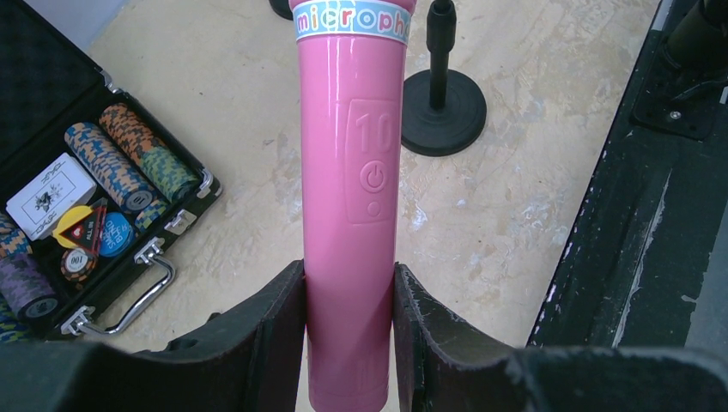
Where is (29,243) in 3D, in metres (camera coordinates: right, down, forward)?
(-0.383, 0.038, 0.411)

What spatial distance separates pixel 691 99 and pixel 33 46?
0.72 metres

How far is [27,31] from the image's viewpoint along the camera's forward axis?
0.41 meters

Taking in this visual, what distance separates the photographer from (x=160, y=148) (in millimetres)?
413

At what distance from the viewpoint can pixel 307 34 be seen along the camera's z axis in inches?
4.18

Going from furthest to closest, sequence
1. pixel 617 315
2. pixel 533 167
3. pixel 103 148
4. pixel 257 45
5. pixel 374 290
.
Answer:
pixel 257 45
pixel 103 148
pixel 533 167
pixel 617 315
pixel 374 290

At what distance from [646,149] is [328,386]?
1.328 feet

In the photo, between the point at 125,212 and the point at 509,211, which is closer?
the point at 509,211

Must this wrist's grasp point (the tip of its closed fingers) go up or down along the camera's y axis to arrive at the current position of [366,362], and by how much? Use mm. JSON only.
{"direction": "down", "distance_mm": 29}

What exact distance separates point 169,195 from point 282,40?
10.11 inches

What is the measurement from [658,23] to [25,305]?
75.0 centimetres

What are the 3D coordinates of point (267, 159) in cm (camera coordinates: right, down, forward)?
(-12.2, -5.9, 43.8)

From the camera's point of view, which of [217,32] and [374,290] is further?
[217,32]

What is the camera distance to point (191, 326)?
384 mm

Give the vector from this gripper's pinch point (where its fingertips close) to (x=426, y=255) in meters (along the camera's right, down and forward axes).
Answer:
(0.065, 0.023, 0.227)

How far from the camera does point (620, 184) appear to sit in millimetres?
367

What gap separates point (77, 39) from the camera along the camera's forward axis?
0.55 meters

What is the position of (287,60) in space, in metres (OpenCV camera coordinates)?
(-0.109, -0.196, 0.484)

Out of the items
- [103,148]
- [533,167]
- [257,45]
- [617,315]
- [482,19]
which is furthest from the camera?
[257,45]

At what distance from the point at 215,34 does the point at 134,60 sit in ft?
0.41

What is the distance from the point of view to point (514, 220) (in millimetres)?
374

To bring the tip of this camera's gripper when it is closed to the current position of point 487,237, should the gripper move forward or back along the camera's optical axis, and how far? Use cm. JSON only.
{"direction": "forward", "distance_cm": 22.4}

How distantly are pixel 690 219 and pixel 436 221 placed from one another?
0.775ft

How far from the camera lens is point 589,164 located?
1.254 feet

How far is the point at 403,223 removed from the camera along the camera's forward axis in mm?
390

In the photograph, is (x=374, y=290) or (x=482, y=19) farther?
(x=482, y=19)

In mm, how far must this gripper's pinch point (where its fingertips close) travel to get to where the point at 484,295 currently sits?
245
